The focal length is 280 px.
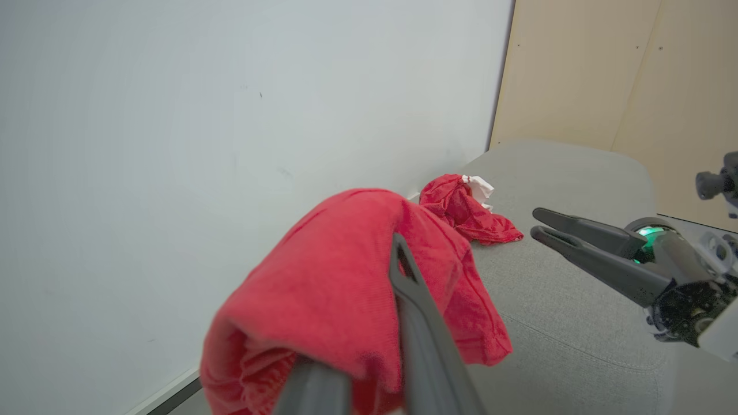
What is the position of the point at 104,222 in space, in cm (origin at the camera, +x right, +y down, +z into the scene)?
(-41.7, 0.4, 42.4)

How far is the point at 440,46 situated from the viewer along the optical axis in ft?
3.20

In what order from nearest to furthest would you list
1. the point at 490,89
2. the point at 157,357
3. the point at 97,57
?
the point at 97,57 < the point at 157,357 < the point at 490,89

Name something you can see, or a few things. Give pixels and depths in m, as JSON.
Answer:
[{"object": "seat", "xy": [576, 288], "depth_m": 0.424}, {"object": "beige panel", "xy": [622, 69], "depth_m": 1.071}]

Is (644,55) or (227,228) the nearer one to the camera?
(227,228)

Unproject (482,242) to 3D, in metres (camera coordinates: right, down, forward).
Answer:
(0.207, 0.043, 0.515)

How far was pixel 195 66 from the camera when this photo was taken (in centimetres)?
45.7

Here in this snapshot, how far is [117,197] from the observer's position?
428 millimetres

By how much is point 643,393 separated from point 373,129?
2.582 ft

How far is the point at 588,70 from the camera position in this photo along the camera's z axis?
1.15 m

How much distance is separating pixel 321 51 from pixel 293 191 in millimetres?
329

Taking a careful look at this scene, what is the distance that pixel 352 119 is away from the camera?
0.77 meters

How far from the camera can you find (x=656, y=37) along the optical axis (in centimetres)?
96.9

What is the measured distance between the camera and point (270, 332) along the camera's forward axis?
0.214ft

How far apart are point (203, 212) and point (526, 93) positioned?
4.824 feet

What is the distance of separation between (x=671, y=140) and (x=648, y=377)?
1.22 m

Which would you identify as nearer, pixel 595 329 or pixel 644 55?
pixel 595 329

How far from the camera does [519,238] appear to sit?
1.700 ft
